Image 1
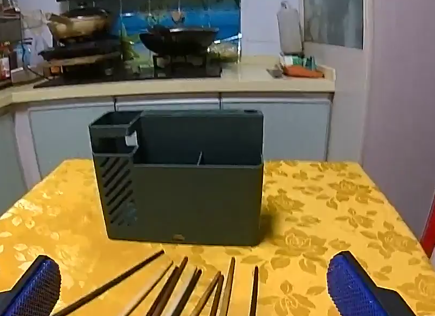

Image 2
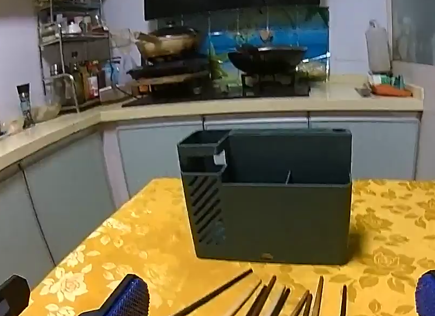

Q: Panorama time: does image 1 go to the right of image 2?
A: Yes
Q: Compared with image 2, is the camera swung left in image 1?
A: No
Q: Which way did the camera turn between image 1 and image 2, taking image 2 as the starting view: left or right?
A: Right
